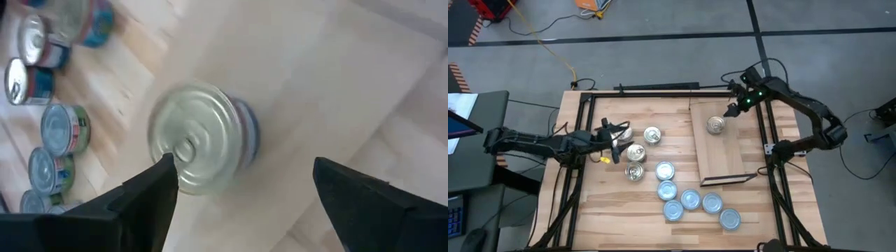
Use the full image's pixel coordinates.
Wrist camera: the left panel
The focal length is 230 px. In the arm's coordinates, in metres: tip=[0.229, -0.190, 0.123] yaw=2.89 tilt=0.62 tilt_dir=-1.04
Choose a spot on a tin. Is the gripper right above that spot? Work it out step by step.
Tin: pixel (199, 138)
Where the gripper would land: (282, 157)
Error right in the image ≈ -0.045 m
Error up in the image ≈ 0.014 m
Image right, in the arm's axes = (cos(yaw), sin(yaw)) = (cos(2.89), sin(2.89)) = (-0.969, 0.249)
Image up, in the arm's axes = (-sin(yaw), cos(yaw)) = (-0.249, -0.969)
Move = error right × image right + error up × image up = -0.045 × (-0.969, 0.249) + 0.014 × (-0.249, -0.969) = (0.040, -0.025) m
Goal = tip + move = (0.229, -0.190) + (0.040, -0.025) = (0.269, -0.215) m
Distance to move = √(0.040² + (-0.025)²) = 0.047 m
Lined up (within 0.02 m)? 0.047 ≥ 0.02, so no
